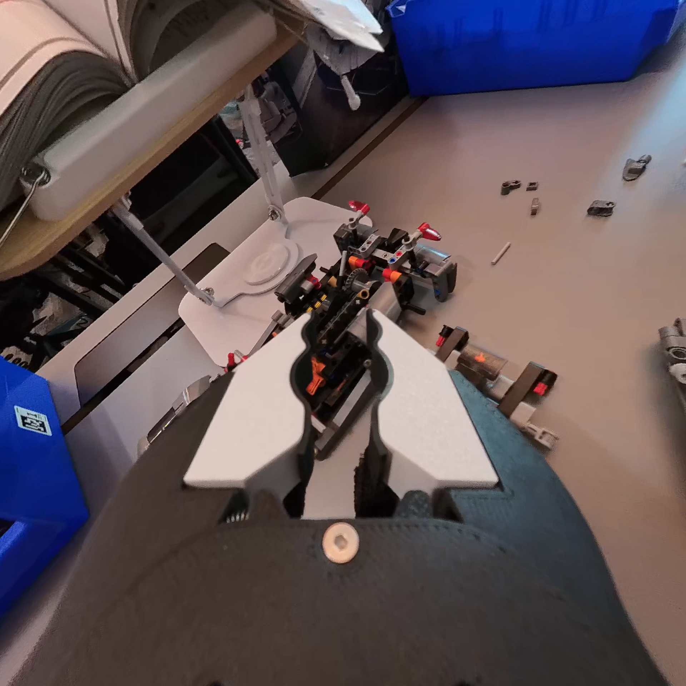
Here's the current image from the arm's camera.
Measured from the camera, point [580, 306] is 8 inches away.
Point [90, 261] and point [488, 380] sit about 79 inches from each other.
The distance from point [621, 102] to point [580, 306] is 10 inches.
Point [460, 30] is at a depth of 13 inches.
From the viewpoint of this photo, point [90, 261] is 60 inches away.
